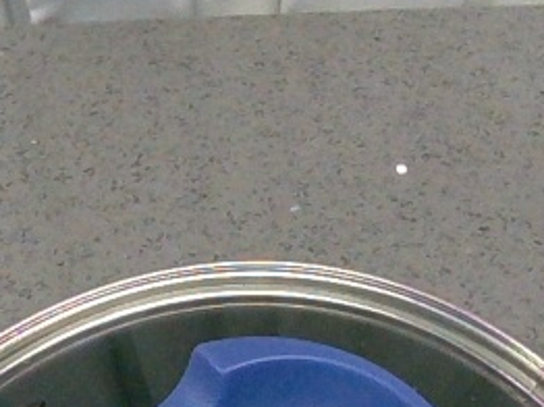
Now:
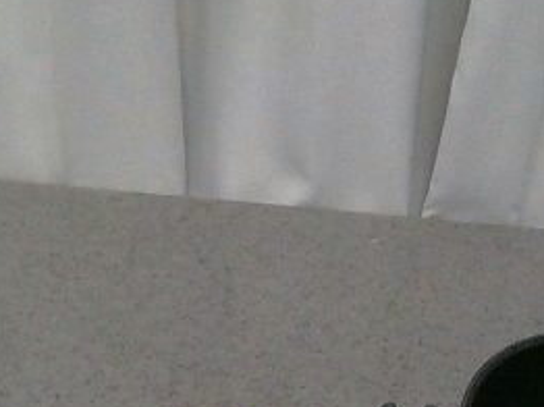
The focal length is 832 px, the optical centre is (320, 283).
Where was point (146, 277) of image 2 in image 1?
out of view
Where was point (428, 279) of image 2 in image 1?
[19, 140]
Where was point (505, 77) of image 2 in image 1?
out of view
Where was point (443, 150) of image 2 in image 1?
out of view
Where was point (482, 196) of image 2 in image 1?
out of view
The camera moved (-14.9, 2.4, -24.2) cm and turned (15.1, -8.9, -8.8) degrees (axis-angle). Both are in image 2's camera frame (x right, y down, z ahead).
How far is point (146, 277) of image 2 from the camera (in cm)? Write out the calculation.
In image 1: out of view, so can't triangulate
Depth by eye: about 59.8 cm
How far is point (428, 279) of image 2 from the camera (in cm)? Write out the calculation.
In image 1: (19, 140)
Lens distortion: small
Corrected for the turn = (19, 140) rotated by (-15.1, 8.9, 8.8) degrees = (169, 329)
Shift in x = 169 - 428 = -259 px
Pixels from centre = 169 - 320 = -151 px
Depth = (focal length * move right - pixels from centre * move ahead) / shift = (832 * (-14.9) - (-151) * (-24.2)) / (-259) = (-12396.8 - 3654.2) / (-259) = -16051 / (-259) = 62.0 cm
